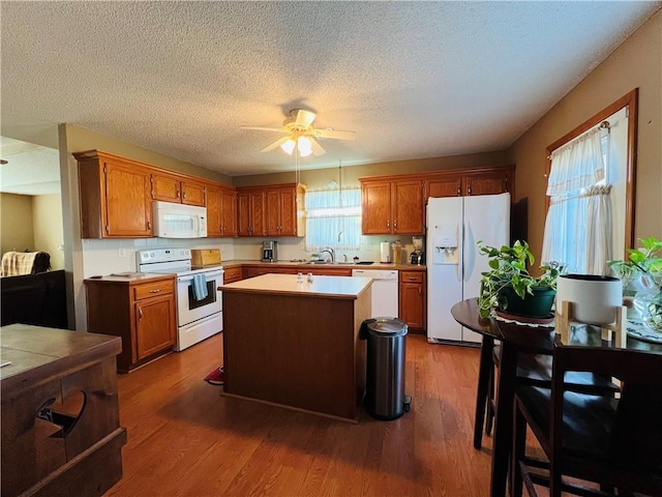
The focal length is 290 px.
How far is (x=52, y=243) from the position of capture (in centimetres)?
636

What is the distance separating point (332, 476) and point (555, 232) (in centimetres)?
245

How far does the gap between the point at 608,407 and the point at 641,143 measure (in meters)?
1.40

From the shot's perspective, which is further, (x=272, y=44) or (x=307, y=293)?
(x=307, y=293)

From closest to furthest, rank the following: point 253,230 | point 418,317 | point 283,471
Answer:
point 283,471 → point 418,317 → point 253,230

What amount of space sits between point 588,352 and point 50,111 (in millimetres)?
3906

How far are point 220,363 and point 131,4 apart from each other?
9.50ft

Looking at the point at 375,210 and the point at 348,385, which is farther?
the point at 375,210

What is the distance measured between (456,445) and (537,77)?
2.57 meters

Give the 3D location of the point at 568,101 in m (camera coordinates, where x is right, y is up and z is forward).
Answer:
(1.89, 1.17, 2.30)

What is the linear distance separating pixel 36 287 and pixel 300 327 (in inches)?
105

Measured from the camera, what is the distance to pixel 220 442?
73.3 inches

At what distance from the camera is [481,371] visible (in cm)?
177

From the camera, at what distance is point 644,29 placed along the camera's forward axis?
154 cm

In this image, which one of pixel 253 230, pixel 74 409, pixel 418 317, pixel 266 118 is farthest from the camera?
pixel 253 230

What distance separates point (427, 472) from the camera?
5.28 ft

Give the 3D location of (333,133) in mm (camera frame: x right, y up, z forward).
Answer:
(23, 1006, 2518)

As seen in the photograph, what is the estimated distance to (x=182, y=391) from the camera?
2479mm

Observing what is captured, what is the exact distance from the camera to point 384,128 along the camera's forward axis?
303 centimetres

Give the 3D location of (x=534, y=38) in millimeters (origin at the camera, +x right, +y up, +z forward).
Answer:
(1165, 1200, 1654)

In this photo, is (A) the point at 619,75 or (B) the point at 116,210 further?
(B) the point at 116,210

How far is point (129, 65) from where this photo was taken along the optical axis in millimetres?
1871

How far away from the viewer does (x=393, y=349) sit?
2080 mm
